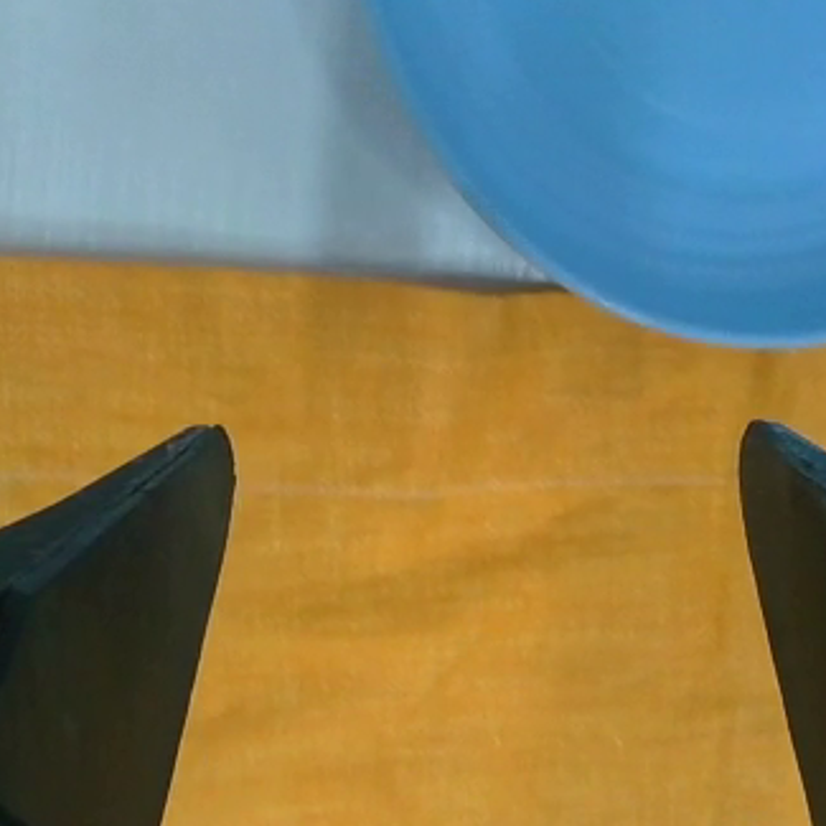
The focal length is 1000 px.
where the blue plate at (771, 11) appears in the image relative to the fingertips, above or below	Above.
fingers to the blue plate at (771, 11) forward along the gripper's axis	4.6 inches.
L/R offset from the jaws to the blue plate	Right by 2.5 inches.
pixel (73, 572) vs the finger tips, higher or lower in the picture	Lower.
